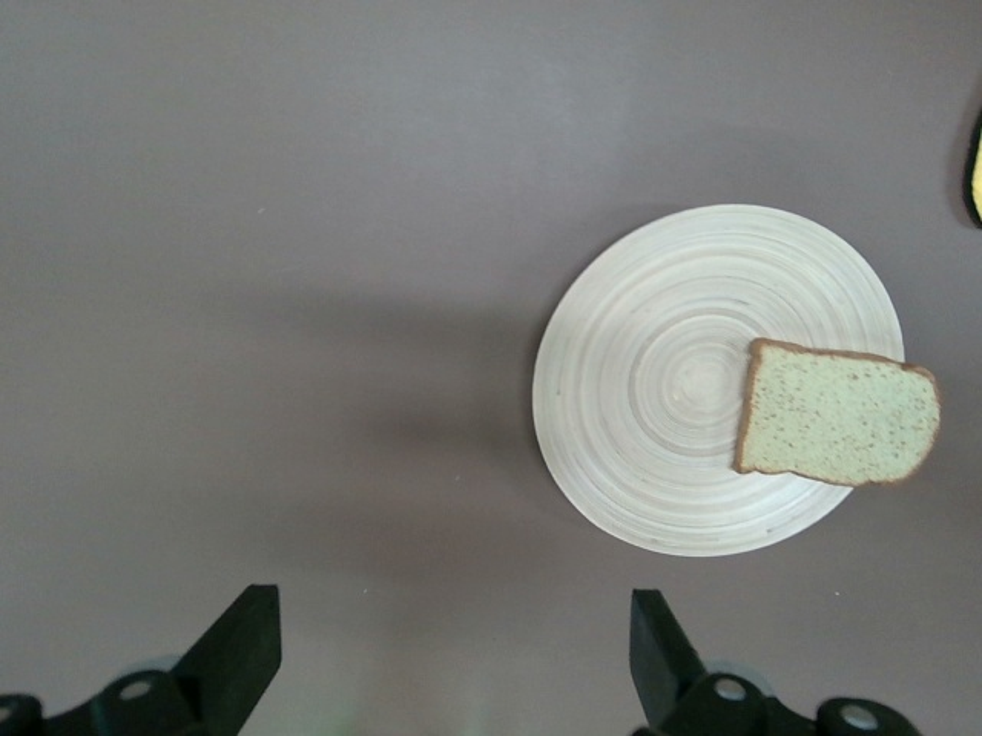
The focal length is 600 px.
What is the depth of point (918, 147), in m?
0.462
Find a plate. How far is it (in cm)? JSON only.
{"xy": [642, 359], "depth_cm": 49.8}
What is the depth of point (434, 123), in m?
0.451
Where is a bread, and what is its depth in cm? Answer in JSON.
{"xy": [840, 417], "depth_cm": 47.4}
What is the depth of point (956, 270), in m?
0.490
